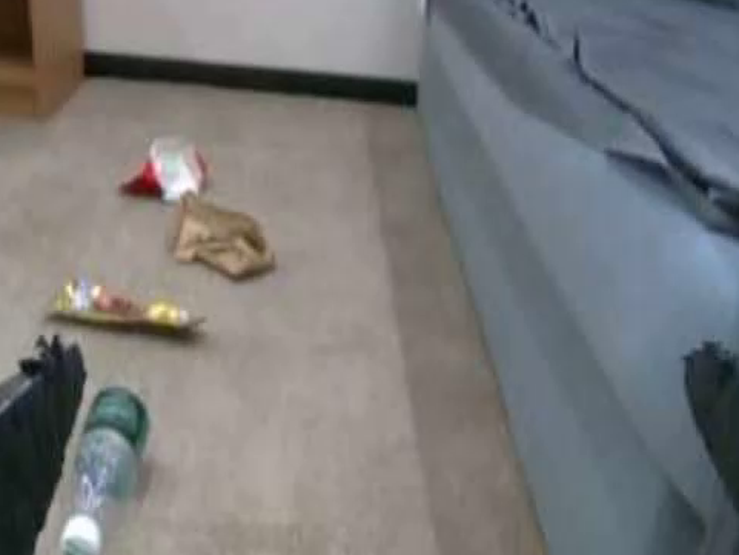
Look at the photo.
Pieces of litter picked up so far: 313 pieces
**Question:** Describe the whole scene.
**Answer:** A beige carpet has a clear and green bottle, a yellow wrapper, a crumpled brown item and a red and white item scattered on its left side. A large grey-blue covered piece of furniture runs along the right, and a pale wall with a dark baseboard is at the back. Part of a wooden piece of furniture shows at the top left, and dark gripper fingers show at both side edges.

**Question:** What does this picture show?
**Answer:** It shows a carpeted floor with a bottle and several crumpled wrappers or bags lying on it, beside something draped in grey-blue material.

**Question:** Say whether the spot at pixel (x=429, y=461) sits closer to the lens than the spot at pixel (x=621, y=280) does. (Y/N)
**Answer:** N

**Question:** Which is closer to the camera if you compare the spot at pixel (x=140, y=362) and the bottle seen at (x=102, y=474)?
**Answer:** bottle seen at (x=102, y=474)

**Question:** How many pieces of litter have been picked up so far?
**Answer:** 313 pieces

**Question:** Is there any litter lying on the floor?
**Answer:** Yes, there is.

